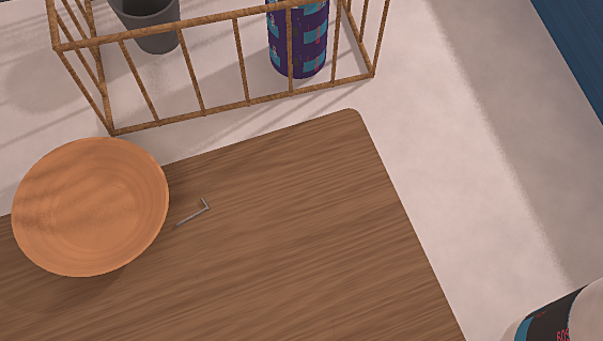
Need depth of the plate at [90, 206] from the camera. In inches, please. 23.2
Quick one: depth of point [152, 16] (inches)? 23.6
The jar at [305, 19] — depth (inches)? 22.1
